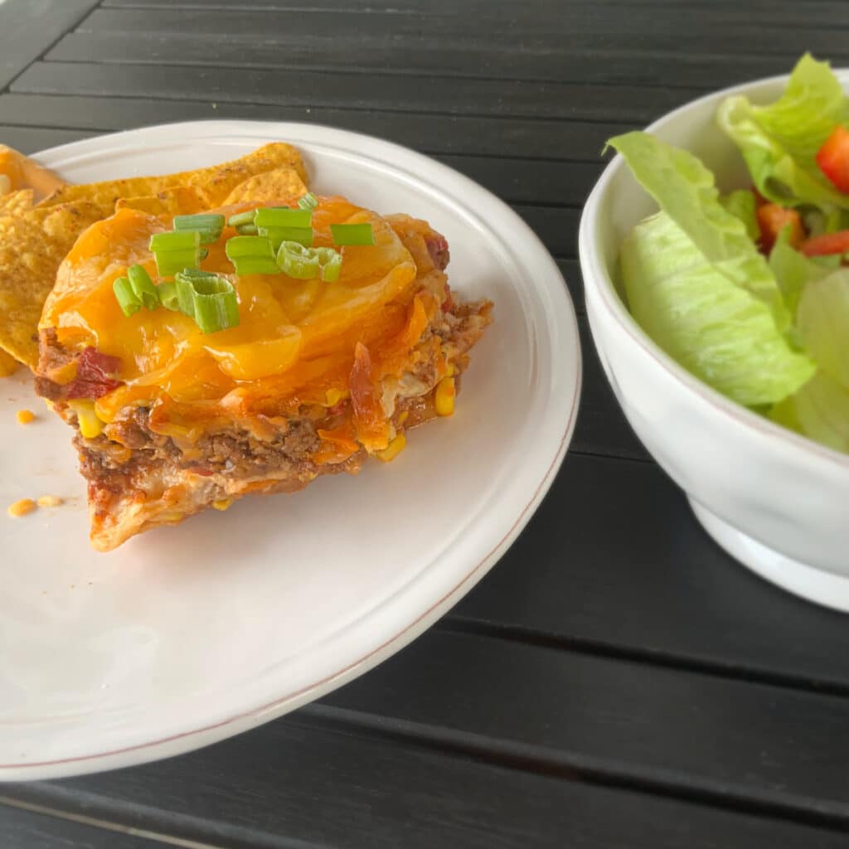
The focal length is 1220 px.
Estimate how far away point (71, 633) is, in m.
0.26
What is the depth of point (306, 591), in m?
0.26
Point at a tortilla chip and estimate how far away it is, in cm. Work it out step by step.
Pixel: (202, 177)
Opposite edges: (41, 206), (298, 160)
Span in pixels = sqrt((298 - 41)^2 + (206 - 160)^2) = 261 px
Real span: about 7.5 cm
Distance from the camera = focal length * real span / span in pixels = 1220 * 7.5 / 261 = 35.1 cm
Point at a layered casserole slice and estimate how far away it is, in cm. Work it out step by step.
Pixel: (247, 351)
Opposite edges: (43, 395), (488, 304)
Span in pixels = sqrt((488 - 43)^2 + (395 - 304)^2) = 454 px
Real span: about 10.2 cm
Distance from the camera = focal length * real span / span in pixels = 1220 * 10.2 / 454 = 27.4 cm
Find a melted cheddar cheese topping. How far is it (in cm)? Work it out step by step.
Pixel: (267, 333)
Opposite edges: (39, 327), (436, 307)
Span in pixels = sqrt((436 - 39)^2 + (327 - 307)^2) = 398 px
Real span: about 8.8 cm
Distance from the camera = focal length * real span / span in pixels = 1220 * 8.8 / 398 = 27.0 cm
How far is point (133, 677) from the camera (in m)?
0.25
